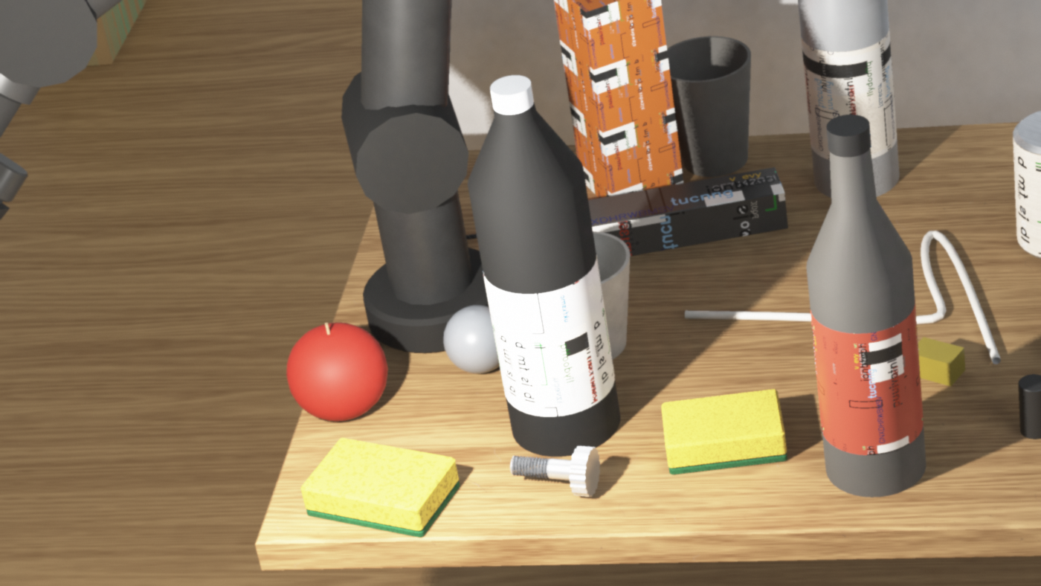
Measure the ball at 471,340 to the sponge at 723,432, straight line.
(1) 0.24 meters
(2) 0.42 meters
Answer:
1
Can you tell how far the ball at 471,340 is from the camera?
(1) 0.79 meters
(2) 2.07 meters
(3) 1.28 meters
(4) 0.49 meters
Answer:
2
what depth is the box at 693,212 at
(1) 4.56 meters
(2) 9.44 meters
(3) 2.20 meters
Answer:
3
